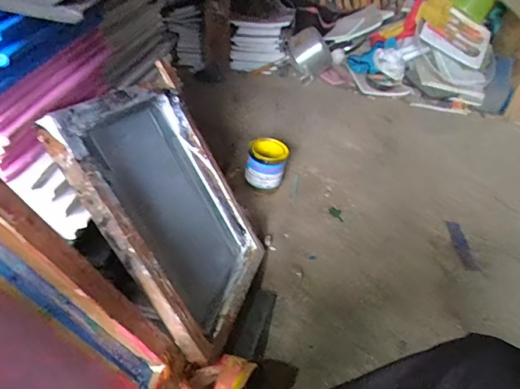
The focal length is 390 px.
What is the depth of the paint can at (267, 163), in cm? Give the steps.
Edges: (267, 137), (267, 190)
Physical size ~ 15.5 cm
Size in the image = 190 - 137 = 53 px
Distance = focal length * physical size / size in the image = 390 * 15.5 / 53 = 114.1 cm
